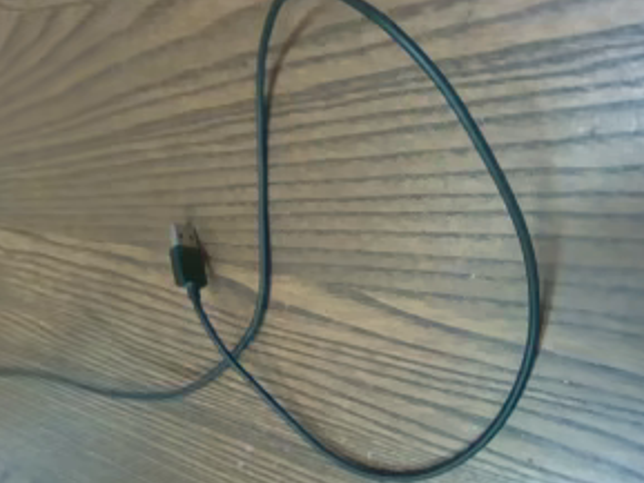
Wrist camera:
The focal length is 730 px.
- From the camera's point of view, is point <584, 12> or point <36, 188> farther away?
- point <36, 188>
- How far is point <362, 79> from point <36, 188>? No need to be exact. Write numbers in words.
- eight inches
- Measure the straight-line distance from point <359, 18> to point <584, 12>. No need to be exact. Write numbers in words.
- three inches
- Compare the depth of point <54, 36> and point <359, 18>; which is closer to the camera?
- point <359, 18>
